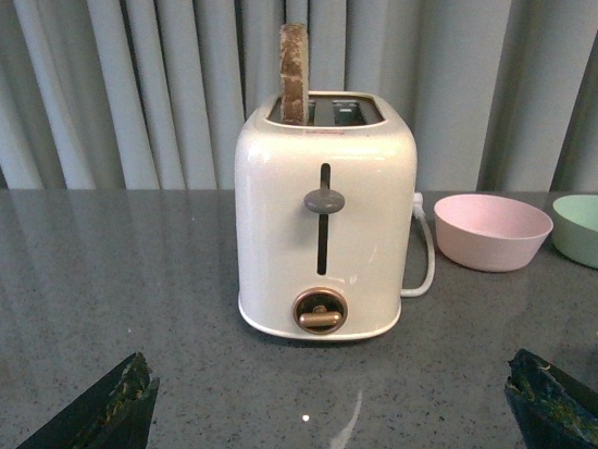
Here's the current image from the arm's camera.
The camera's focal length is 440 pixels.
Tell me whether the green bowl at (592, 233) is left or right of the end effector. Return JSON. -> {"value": "right"}
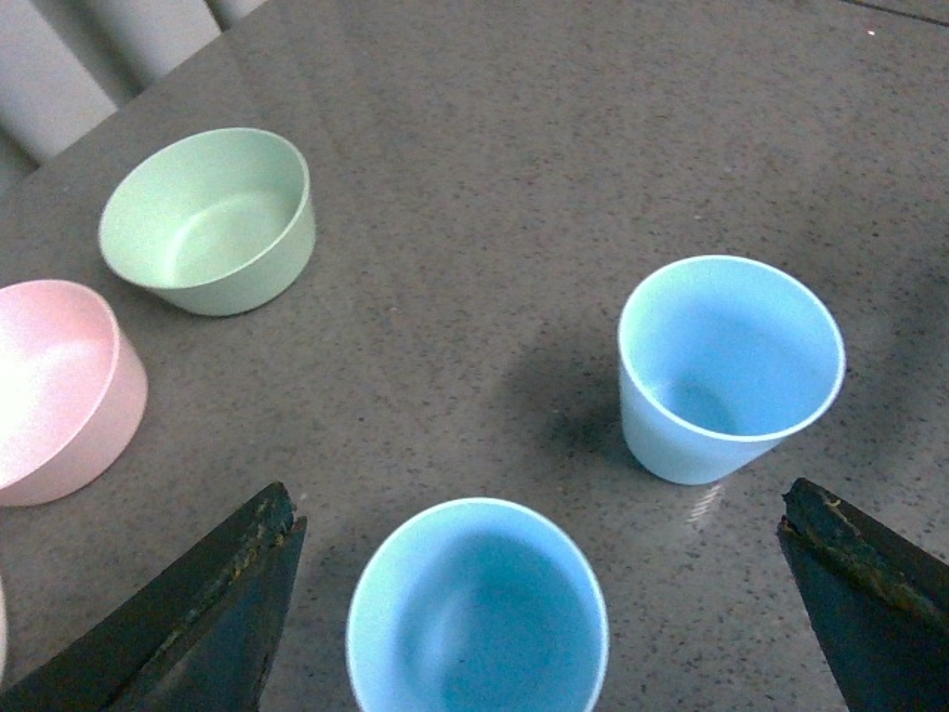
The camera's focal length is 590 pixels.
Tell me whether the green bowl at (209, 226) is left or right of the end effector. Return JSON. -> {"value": "left"}
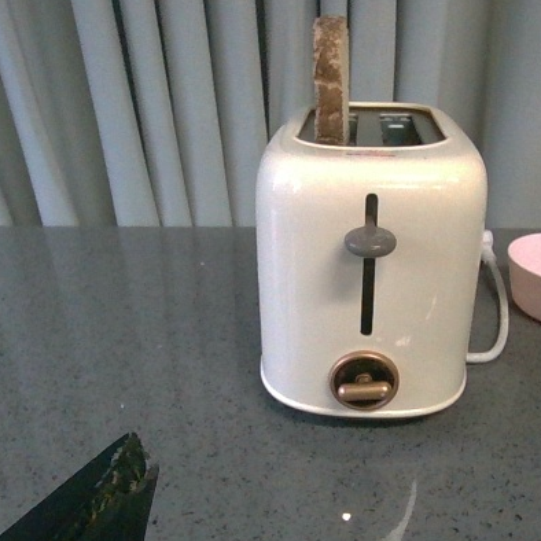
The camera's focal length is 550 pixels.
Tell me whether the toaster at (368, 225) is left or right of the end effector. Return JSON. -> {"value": "right"}
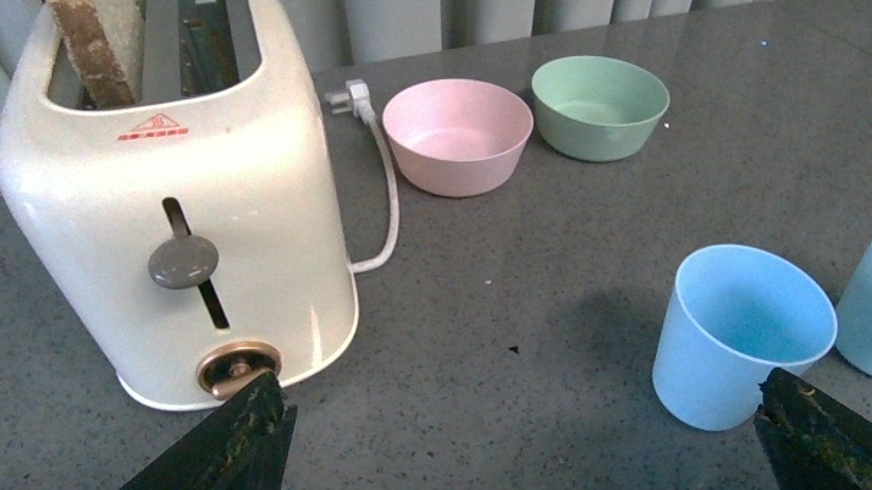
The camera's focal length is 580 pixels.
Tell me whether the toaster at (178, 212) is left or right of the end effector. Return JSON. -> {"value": "left"}
